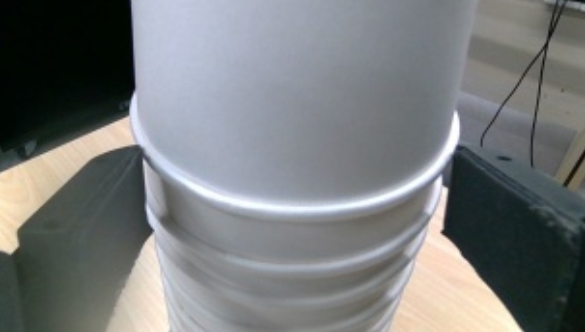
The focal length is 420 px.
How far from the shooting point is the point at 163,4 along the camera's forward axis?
0.064m

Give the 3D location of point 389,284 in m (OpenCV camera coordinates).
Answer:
(0.022, 0.027, 0.099)

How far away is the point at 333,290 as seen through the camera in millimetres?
90

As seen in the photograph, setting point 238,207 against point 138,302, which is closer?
point 238,207

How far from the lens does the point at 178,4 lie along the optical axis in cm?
6.2

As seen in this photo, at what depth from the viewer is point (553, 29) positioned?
3.822 ft

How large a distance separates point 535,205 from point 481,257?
2.1 cm

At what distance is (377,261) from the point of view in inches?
3.43

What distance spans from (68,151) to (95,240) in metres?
0.505

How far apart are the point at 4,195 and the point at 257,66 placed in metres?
0.496

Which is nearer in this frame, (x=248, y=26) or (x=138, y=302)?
(x=248, y=26)

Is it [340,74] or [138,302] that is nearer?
[340,74]

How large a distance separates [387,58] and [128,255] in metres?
0.060

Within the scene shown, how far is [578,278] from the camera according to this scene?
7.0 centimetres

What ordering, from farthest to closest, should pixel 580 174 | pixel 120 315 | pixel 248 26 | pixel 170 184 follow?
pixel 580 174 → pixel 120 315 → pixel 170 184 → pixel 248 26

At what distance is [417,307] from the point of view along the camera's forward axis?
14.72 inches

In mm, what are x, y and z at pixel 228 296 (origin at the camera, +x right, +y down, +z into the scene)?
(-14, 28, 90)

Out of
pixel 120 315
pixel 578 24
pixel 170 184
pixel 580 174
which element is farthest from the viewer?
pixel 580 174

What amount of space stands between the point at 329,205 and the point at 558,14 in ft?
4.352

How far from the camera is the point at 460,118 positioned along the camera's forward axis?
1503mm

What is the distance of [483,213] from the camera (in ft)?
0.293

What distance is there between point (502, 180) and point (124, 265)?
0.075 m

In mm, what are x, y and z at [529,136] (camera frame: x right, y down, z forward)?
(757, -98, 1403)
